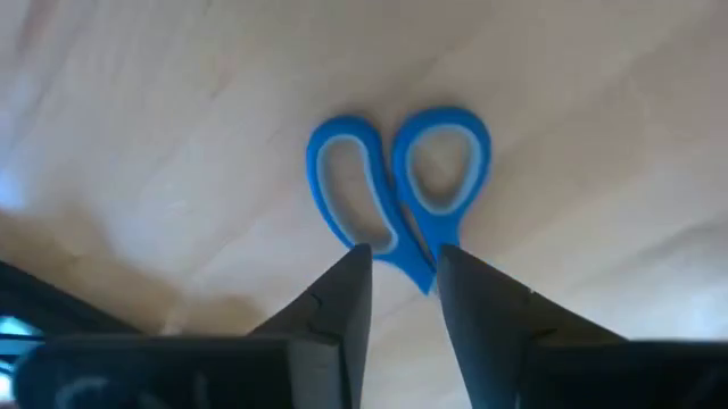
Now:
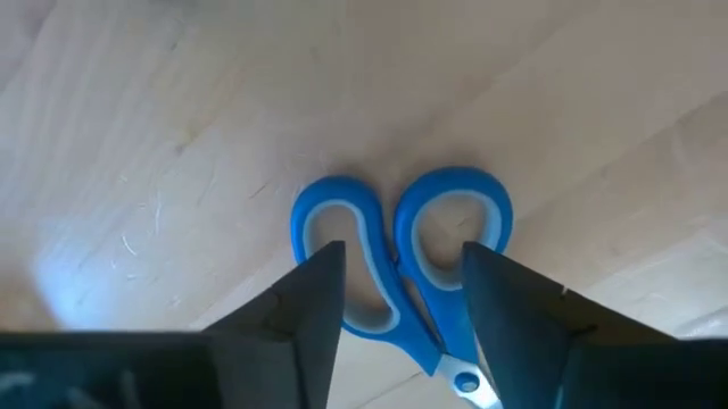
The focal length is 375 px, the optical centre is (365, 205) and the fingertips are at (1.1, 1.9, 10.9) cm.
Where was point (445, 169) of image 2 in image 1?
[435, 109]
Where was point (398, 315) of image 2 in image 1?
[397, 238]
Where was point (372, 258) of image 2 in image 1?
[374, 187]
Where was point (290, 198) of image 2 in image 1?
[305, 137]
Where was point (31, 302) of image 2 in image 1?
[91, 230]
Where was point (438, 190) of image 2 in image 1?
[430, 126]
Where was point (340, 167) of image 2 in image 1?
[346, 107]
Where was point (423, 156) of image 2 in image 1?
[416, 96]
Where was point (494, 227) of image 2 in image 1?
[476, 161]
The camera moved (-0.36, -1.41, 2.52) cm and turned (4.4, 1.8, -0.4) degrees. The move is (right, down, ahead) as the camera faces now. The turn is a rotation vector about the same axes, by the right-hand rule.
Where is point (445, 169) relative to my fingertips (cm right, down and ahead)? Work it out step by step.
Match in image 1: (435, 109)
Lens distortion: small
Without the rotation = (435, 109) rotated by (-4.4, -1.8, 0.4) degrees = (422, 140)
Shift in y = 140 - 169 = -29 px
Pixels from centre = 140 - 205 = -65 px
Depth = (focal length * move down - pixels from centre * move ahead) / shift = (375 * (-1.41) - (-65) * 2.52) / (-29) = (-528.75 - (-163.8)) / (-29) = -364.95 / (-29) = 12.6 cm
Right of the camera = (x - centre x) * depth / focal length = (445 - 365) * 12.6 / 375 = 2.7 cm
Down from the camera = (y - centre y) * depth / focal length = (169 - 205) * 12.6 / 375 = -1.2 cm
From the fingertips = (right, down, depth) - fingertips = (2.7, -1.2, 12.6) - (1.1, 1.9, 10.9) = (1.6, -3.1, 1.7) cm
Between the fingers? no
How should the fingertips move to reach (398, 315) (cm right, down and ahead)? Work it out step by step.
Match in image 1: (397, 238)
Lens distortion: small
Without the rotation = (397, 238) rotated by (-4.4, -1.8, 0.4) degrees = (385, 267)
Shift in y = 267 - 315 = -48 px
Pixels from centre = 267 - 205 = 62 px
Depth = (focal length * move down - pixels from centre * move ahead) / shift = (375 * (-1.41) - 62 * 2.52) / (-48) = (-528.75 - 156.24) / (-48) = -684.99 / (-48) = 14.3 cm
Right of the camera = (x - centre x) * depth / focal length = (398 - 365) * 14.3 / 375 = 1.3 cm
Down from the camera = (y - centre y) * depth / focal length = (315 - 205) * 14.3 / 375 = 4.2 cm
From the fingertips = (right, down, depth) - fingertips = (1.3, 4.2, 14.3) - (1.1, 1.9, 10.9) = (0.2, 2.3, 3.4) cm
Between the fingers? no
